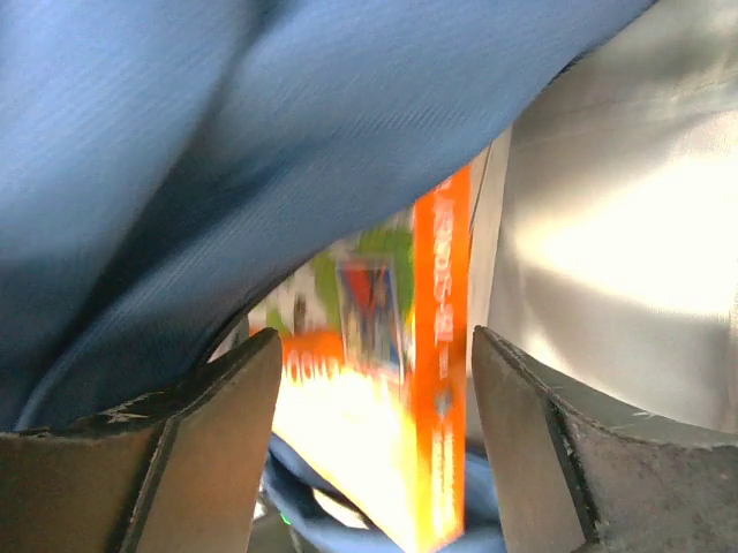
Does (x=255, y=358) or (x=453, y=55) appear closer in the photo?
(x=453, y=55)

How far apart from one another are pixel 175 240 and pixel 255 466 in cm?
6.2

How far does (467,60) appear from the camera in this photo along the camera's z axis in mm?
91

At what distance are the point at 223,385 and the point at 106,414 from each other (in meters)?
0.022

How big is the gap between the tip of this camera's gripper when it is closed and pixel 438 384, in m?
0.034

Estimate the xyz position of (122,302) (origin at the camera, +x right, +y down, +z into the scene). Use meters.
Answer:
(-0.053, 0.005, 0.096)

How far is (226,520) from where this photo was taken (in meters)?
0.095

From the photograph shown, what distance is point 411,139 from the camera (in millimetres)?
98

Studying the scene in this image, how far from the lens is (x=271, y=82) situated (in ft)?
0.276

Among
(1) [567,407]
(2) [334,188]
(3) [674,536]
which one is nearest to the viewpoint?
(3) [674,536]

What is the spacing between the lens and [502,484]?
108mm

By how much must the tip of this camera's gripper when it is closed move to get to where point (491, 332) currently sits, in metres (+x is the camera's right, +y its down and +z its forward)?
(0.037, -0.002, -0.016)

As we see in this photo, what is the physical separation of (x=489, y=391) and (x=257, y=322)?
101 mm

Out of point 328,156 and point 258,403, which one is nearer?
point 328,156

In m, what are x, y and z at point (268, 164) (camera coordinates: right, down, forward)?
(-0.022, -0.024, 0.093)

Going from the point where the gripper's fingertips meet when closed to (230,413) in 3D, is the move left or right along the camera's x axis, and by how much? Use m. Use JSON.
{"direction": "left", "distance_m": 0.030}

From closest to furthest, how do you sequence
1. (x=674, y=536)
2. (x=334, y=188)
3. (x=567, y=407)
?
(x=674, y=536), (x=567, y=407), (x=334, y=188)

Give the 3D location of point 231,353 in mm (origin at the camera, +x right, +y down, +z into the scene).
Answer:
(-36, 19, 115)

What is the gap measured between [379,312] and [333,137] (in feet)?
0.172

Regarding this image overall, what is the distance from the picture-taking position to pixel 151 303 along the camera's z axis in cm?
9.7

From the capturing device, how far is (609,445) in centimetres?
5.8

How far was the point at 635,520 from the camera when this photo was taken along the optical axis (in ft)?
0.185

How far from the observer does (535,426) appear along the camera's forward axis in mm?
86

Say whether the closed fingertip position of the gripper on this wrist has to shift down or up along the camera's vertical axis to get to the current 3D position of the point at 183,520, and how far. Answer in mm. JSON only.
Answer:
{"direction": "down", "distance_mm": 23}

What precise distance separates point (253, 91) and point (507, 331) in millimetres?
146

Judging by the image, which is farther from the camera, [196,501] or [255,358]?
[255,358]
